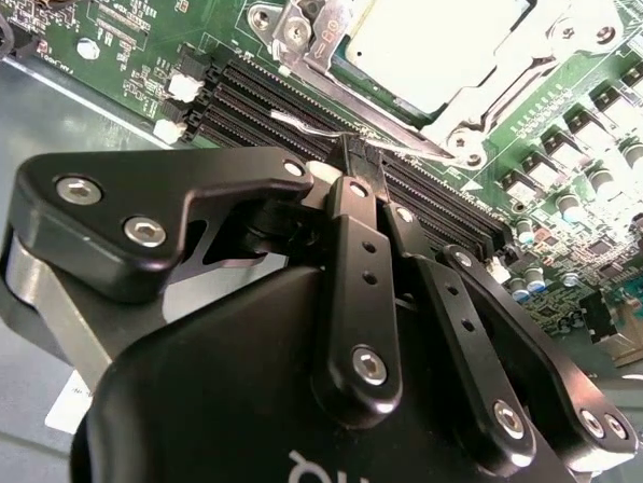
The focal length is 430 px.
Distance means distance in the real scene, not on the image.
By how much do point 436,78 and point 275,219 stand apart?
0.248ft

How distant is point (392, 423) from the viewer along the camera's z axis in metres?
0.070

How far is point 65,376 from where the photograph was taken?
113 millimetres

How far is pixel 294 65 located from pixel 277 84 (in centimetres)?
1.3

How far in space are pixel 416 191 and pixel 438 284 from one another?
90 mm

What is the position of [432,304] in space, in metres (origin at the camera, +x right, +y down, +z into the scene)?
(0.025, 0.014, 0.095)

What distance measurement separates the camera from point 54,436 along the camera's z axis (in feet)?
0.342

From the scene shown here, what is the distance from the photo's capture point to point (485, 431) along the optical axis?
69mm

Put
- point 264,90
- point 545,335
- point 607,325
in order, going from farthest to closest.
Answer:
point 607,325, point 264,90, point 545,335

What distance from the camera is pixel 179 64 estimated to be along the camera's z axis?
15.5 centimetres

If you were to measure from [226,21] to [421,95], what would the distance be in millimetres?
73

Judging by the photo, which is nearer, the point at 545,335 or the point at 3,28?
the point at 545,335

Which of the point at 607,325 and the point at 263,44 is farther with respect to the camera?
the point at 607,325

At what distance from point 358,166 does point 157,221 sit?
0.087 meters

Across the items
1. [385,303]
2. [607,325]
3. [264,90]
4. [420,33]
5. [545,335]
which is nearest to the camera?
[385,303]

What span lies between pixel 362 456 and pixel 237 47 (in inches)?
5.58

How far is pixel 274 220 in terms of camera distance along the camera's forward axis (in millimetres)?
116

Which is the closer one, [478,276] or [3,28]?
[478,276]

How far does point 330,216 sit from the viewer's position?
0.371ft

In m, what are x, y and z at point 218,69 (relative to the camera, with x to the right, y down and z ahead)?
(-0.036, -0.059, 0.146)

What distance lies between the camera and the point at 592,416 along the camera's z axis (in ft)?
0.301

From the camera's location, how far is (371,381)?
6.7 centimetres

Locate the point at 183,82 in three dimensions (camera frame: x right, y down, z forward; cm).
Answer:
(-4.7, -5.5, 14.6)
